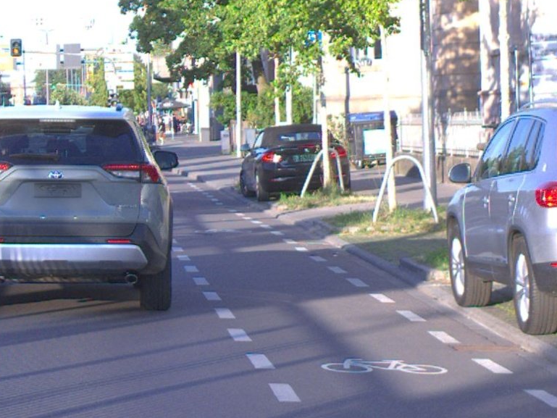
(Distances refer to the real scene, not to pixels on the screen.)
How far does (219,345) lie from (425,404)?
11.2 ft

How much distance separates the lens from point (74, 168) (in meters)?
18.7

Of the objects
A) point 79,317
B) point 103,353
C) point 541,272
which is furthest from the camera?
point 79,317

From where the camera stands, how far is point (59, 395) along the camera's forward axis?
45.0 ft

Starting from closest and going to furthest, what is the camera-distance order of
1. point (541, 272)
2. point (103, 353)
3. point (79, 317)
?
point (103, 353)
point (541, 272)
point (79, 317)

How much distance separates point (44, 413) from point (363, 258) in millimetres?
15193

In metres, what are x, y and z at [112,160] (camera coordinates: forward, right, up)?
(18.77, -1.26, 0.37)

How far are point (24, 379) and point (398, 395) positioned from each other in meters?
2.23

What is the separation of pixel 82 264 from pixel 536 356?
11.7ft

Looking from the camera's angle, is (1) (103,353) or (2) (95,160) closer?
(1) (103,353)

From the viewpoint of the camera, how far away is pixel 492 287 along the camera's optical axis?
804 inches

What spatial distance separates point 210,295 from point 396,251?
718cm

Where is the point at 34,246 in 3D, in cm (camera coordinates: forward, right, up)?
(1861, -183, -28)

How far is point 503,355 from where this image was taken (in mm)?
17130

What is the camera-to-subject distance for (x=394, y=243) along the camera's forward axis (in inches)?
1189

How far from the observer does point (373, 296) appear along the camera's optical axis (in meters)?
22.0

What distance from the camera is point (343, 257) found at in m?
28.3

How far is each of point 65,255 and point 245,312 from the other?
2.05 meters

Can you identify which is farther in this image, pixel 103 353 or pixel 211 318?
pixel 211 318

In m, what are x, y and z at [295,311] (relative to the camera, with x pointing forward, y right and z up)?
(20.30, 0.13, -0.83)

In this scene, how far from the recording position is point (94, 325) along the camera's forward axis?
18.7m

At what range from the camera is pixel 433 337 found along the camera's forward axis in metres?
18.2

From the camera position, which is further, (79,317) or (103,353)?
(79,317)
